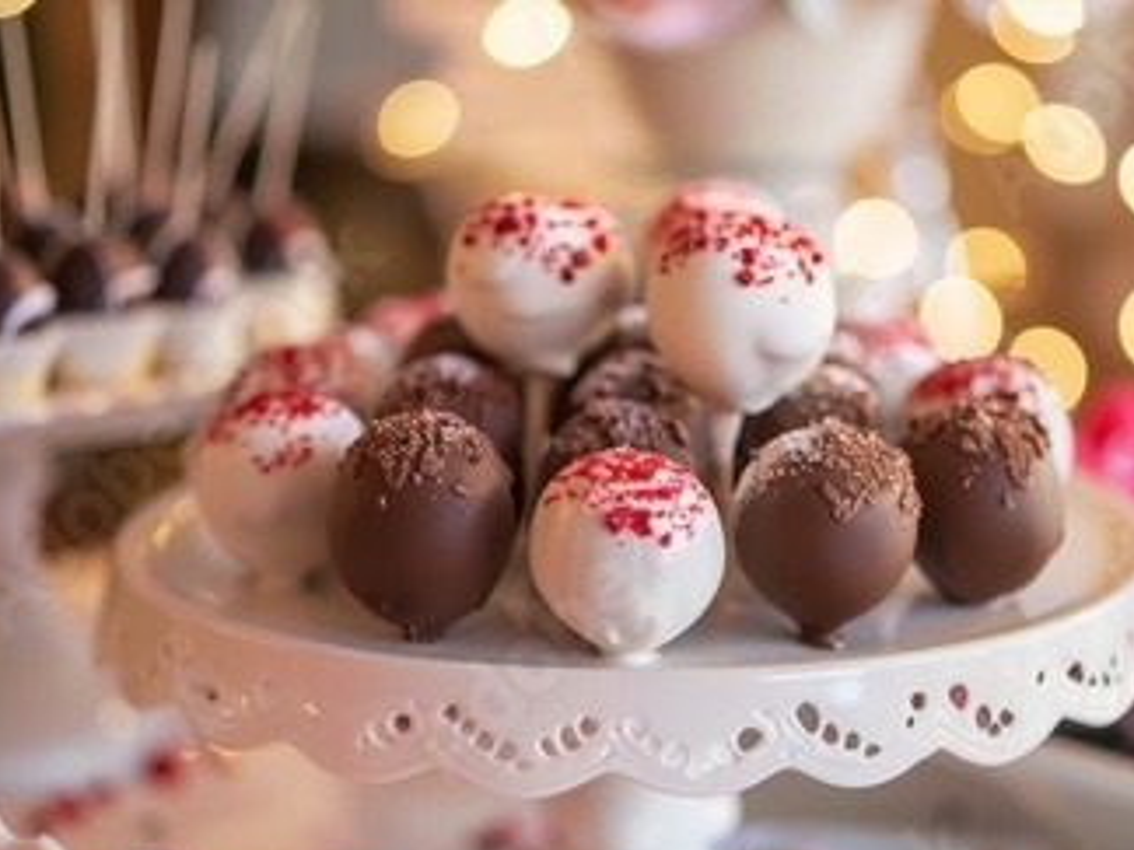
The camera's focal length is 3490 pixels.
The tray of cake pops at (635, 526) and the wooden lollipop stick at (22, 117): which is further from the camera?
The wooden lollipop stick.

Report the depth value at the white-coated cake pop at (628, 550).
75.0 centimeters.

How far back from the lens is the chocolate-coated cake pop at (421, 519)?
76.7 centimeters.

